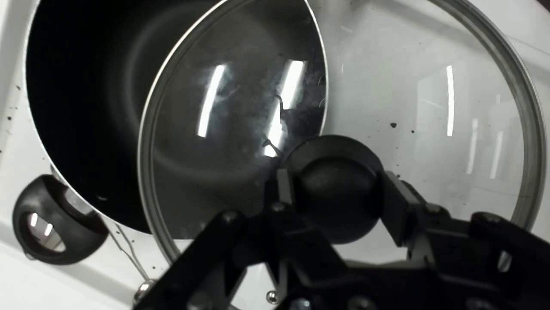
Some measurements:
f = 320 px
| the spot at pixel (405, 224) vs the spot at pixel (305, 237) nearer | spot at pixel (305, 237) |
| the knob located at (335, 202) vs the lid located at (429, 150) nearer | knob |
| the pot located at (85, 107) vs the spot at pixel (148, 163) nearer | spot at pixel (148, 163) |
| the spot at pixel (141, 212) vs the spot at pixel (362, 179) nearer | spot at pixel (362, 179) |
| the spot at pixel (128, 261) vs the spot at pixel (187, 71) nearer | spot at pixel (187, 71) |
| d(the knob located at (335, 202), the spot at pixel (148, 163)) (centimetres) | 13.2 |
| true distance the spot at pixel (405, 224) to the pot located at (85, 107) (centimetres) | 33.1 |
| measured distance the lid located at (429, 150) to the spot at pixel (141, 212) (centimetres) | 30.3 |
